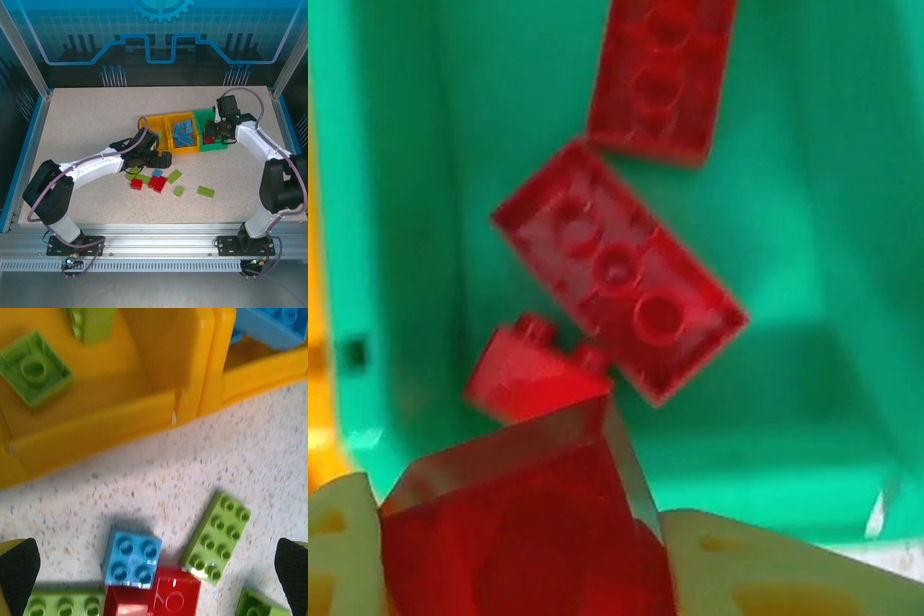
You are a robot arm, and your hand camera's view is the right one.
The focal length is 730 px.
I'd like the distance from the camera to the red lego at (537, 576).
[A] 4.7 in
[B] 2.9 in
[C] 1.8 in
B
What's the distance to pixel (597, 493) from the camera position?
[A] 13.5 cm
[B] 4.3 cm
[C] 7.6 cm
C
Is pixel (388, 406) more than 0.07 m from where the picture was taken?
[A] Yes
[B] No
A
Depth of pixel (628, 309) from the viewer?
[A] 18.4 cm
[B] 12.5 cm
A
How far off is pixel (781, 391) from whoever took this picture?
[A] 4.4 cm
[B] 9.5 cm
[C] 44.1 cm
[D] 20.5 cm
D
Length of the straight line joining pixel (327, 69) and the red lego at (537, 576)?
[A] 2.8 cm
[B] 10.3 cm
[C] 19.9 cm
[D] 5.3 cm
B
